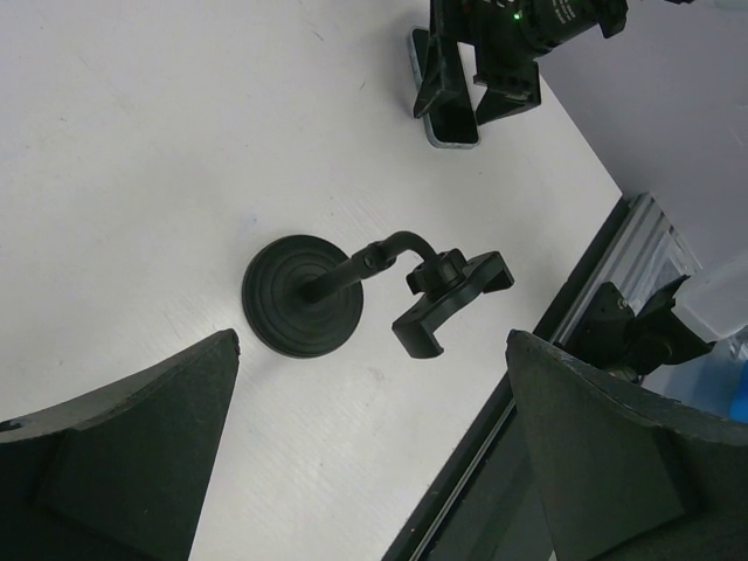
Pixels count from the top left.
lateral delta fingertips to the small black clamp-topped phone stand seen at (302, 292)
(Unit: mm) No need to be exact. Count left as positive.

+64

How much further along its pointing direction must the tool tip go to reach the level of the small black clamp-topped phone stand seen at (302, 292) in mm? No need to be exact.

170

